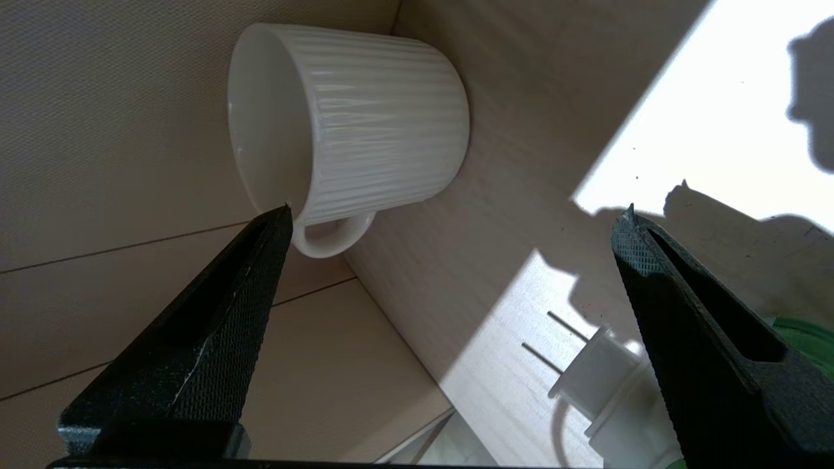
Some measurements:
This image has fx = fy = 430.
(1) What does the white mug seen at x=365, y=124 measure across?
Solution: Probably around 12.0 cm.
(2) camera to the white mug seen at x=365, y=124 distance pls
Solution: Somewhere near 17.8 cm.
